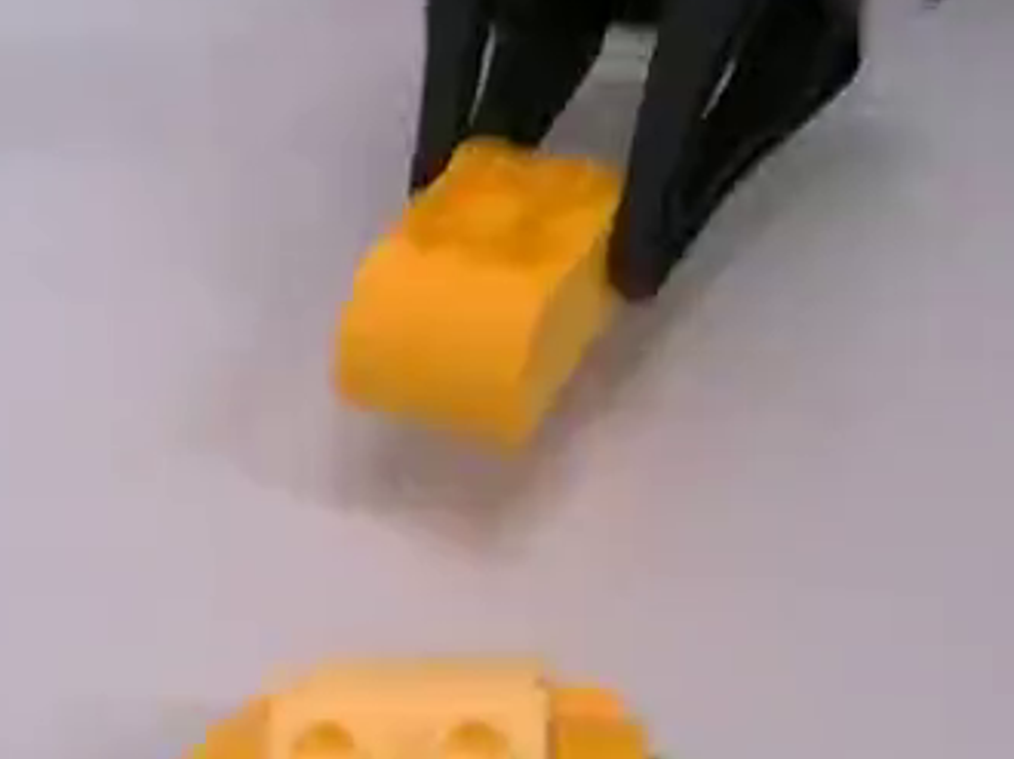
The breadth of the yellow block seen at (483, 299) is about 4.0 centimeters.
